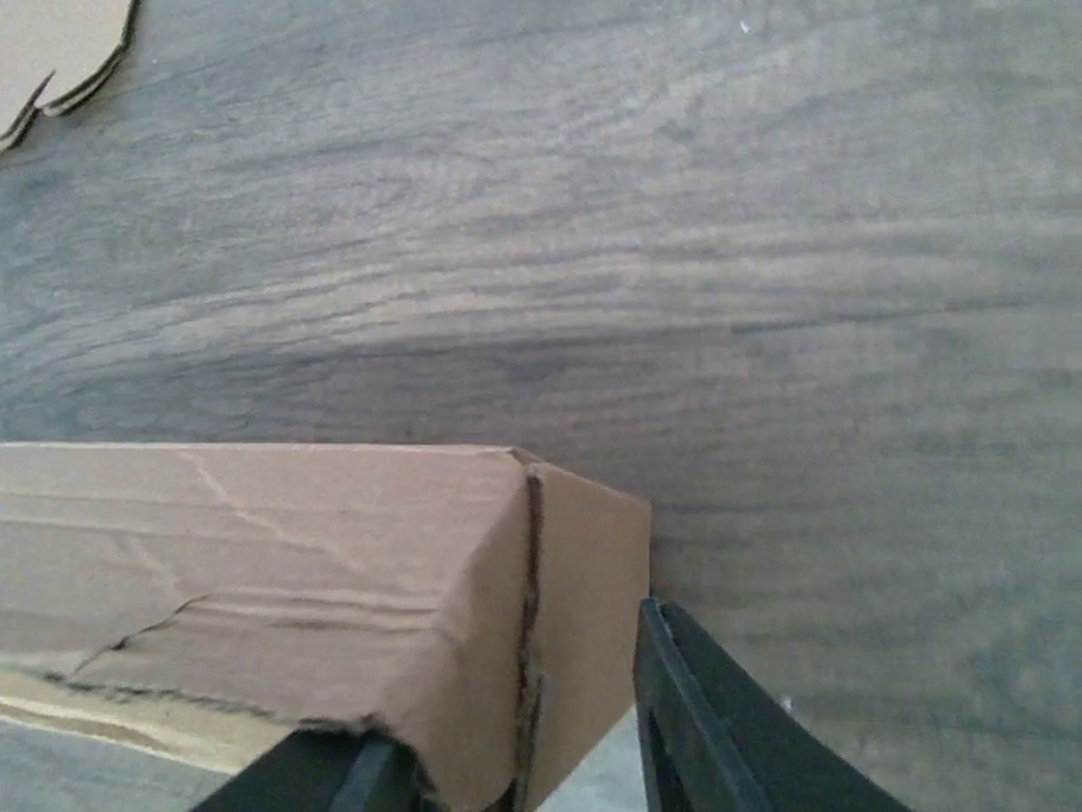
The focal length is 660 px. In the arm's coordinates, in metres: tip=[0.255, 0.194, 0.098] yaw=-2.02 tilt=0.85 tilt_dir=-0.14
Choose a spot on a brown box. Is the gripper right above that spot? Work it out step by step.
Brown box: at (205, 599)
Where the gripper would land: (548, 644)
Offset right in the image ≈ -0.031 m
Offset up in the image ≈ 0.004 m
Image right, in the arm's axes = (cos(yaw), sin(yaw)) = (cos(-2.02), sin(-2.02)) = (-0.434, -0.901)
Image up, in the arm's axes = (-sin(yaw), cos(yaw)) = (0.901, -0.434)
Move = offset right * image right + offset up * image up = -0.031 * (-0.434, -0.901) + 0.004 * (0.901, -0.434) = (0.017, 0.026) m
Goal = tip + move = (0.255, 0.194) + (0.017, 0.026) = (0.272, 0.220) m
Distance to move = sqrt(0.017^2 + 0.026^2) = 0.031 m
Lined up (within 0.02 m)? 0.031 >= 0.02, so no
